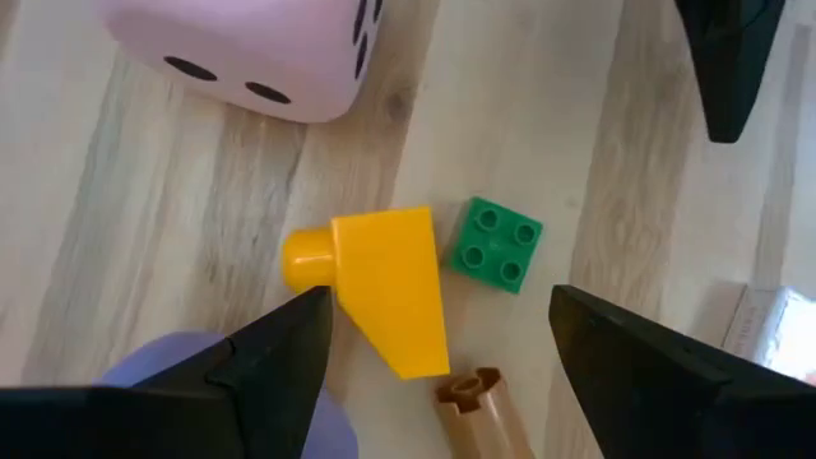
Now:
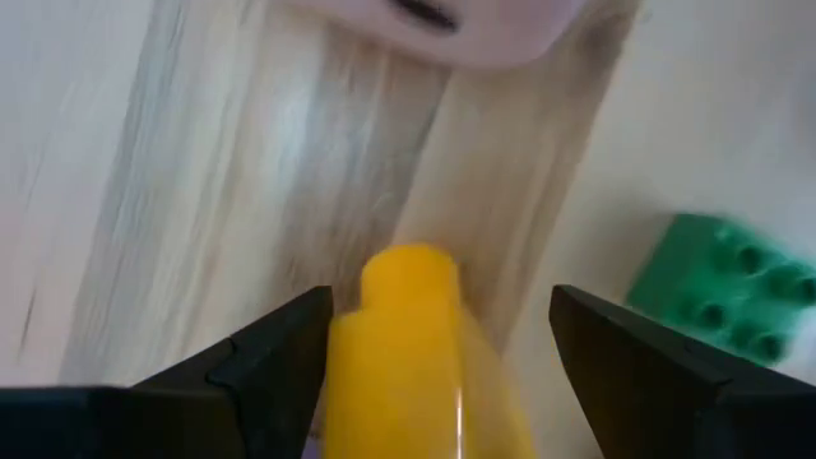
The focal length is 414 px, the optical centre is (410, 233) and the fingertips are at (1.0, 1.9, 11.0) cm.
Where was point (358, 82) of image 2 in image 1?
[247, 138]
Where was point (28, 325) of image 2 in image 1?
[0, 339]
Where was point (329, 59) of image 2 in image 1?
[227, 126]
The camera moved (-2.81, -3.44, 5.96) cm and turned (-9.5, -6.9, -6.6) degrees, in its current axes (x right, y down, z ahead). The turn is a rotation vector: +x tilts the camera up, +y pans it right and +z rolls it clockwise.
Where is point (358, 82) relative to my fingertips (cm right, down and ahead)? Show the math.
Same point in image 1: (247, 138)
Lens distortion: small
With the camera's turn undone = (247, 138) rotated by (9.5, 6.9, 6.6) degrees = (311, 51)
Shift in x = 311 - 358 = -47 px
Pixels from centre = 311 - 410 = -99 px
Depth = (focal length · move right - pixels from centre · move ahead) / shift = (414 · (-2.81) - (-99) · 5.96) / (-47) = (-1163.34 - (-590.04)) / (-47) = -573.3 / (-47) = 12.2 cm
Right of the camera = (x - centre x) · depth / focal length = (358 - 410) · 12.2 / 414 = -1.5 cm
Down from the camera = (y - centre y) · depth / focal length = (82 - 233) · 12.2 / 414 = -4.4 cm
From the fingertips = (right, down, depth) - fingertips = (-1.5, -4.4, 12.2) - (1.0, 1.9, 11.0) = (-2.5, -6.3, 1.2) cm
Between the fingers? no
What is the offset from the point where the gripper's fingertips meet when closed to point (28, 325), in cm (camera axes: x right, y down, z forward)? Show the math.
Same point in image 1: (0, 339)
Lens distortion: small
With the camera's turn undone = (0, 339) rotated by (9.5, 6.9, 6.6) degrees = (90, 222)
Shift in y = 222 - 325 = -103 px
Pixels from centre = 222 - 233 = -11 px
Depth = (focal length · move down - pixels from centre · move ahead) / shift = (414 · (-3.44) - (-11) · 5.96) / (-103) = (-1424.16 - (-65.56)) / (-103) = -1358.6 / (-103) = 13.2 cm
Right of the camera ≈ -12.4 cm
Down from the camera ≈ 3.0 cm
From the fingertips = (right, down, depth) - fingertips = (-12.4, 3.0, 13.2) - (1.0, 1.9, 11.0) = (-13.4, 1.1, 2.2) cm
Between the fingers? no
